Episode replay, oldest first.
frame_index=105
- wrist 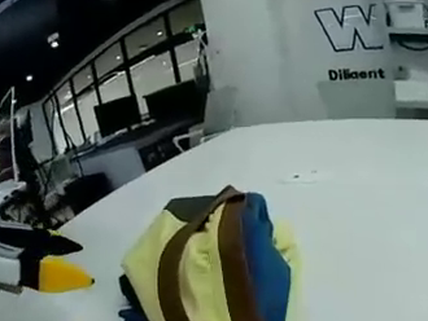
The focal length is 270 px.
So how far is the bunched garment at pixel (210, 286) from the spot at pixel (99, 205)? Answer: 52.9 centimeters
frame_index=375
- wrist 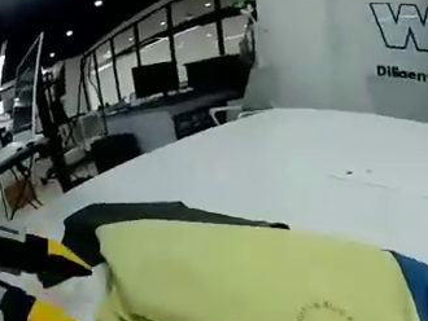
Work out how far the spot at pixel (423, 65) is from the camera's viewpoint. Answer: 177.8 centimeters
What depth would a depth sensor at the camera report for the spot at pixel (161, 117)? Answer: 216.9 centimeters
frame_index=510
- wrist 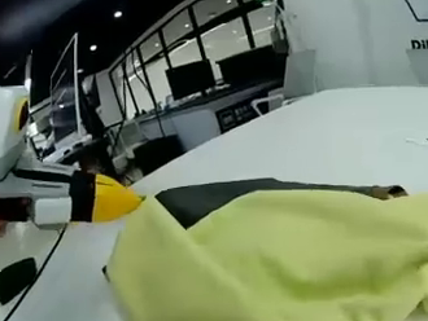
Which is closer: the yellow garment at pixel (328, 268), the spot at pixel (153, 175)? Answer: the yellow garment at pixel (328, 268)
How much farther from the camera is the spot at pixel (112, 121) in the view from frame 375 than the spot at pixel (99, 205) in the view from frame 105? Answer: 200.6 centimeters
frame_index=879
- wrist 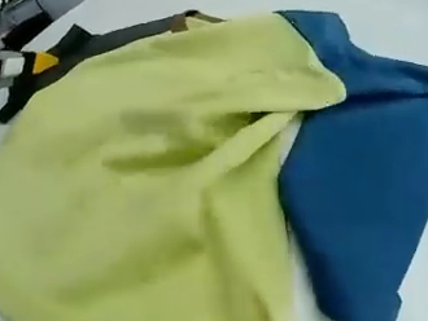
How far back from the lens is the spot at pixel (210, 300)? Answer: 12.1 centimeters
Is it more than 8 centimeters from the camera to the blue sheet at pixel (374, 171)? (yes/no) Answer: yes
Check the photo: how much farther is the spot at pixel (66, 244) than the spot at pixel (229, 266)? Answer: 2.1 centimeters
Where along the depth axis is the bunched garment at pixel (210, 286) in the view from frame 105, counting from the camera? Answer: 17.4 centimeters
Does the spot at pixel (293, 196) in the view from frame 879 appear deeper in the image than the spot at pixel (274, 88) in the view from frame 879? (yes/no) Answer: no
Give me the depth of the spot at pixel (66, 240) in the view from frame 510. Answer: 40.2 centimeters
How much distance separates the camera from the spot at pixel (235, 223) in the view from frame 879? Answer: 13.4 centimeters
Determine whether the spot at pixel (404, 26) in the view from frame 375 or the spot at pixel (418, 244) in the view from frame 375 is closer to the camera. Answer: the spot at pixel (418, 244) in the view from frame 375
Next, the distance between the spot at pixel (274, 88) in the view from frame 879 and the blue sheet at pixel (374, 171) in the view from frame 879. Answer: 8.2 centimeters
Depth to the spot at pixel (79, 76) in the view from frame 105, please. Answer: 486.9 centimeters
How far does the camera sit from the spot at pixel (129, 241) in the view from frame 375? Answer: 20.3 centimeters
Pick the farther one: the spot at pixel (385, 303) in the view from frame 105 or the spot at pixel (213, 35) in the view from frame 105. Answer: the spot at pixel (213, 35) in the view from frame 105
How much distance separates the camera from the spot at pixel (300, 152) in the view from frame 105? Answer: 60.2 centimeters
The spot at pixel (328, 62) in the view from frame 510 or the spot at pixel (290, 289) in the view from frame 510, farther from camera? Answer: the spot at pixel (328, 62) in the view from frame 510
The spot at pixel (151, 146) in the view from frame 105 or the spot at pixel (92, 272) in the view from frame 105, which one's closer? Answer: the spot at pixel (92, 272) in the view from frame 105
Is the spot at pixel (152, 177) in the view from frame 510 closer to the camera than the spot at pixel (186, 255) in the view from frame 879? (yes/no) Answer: no
